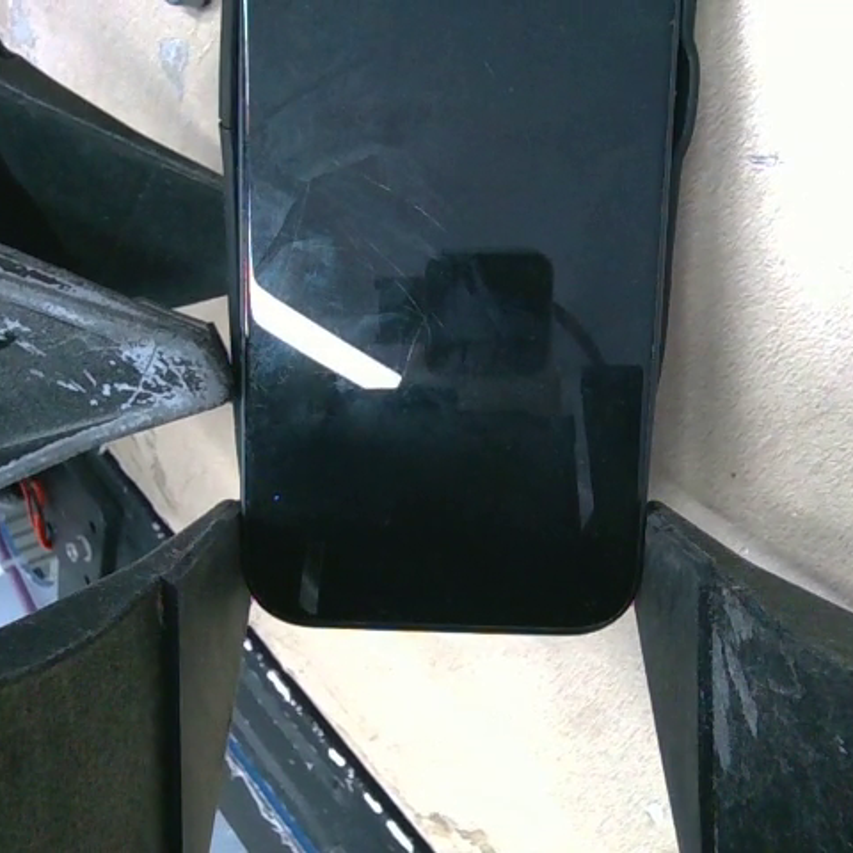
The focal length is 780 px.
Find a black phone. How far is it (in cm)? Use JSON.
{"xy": [452, 132], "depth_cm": 12.3}
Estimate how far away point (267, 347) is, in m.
0.13
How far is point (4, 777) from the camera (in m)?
0.06
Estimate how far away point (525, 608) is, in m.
0.14
